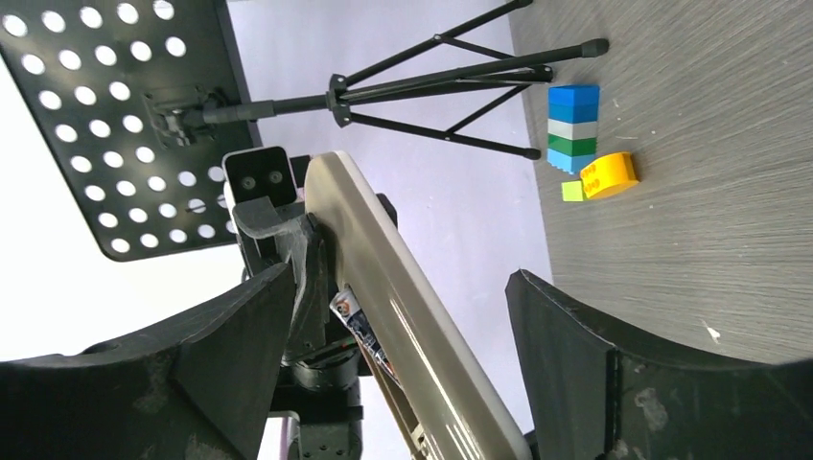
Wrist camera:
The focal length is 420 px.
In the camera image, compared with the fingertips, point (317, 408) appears lower.
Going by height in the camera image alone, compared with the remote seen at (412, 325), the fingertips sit higher.
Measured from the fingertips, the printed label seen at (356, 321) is 2.3 cm away.
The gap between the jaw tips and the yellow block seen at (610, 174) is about 34.7 cm.
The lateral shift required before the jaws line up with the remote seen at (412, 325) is 0.4 cm to the right.
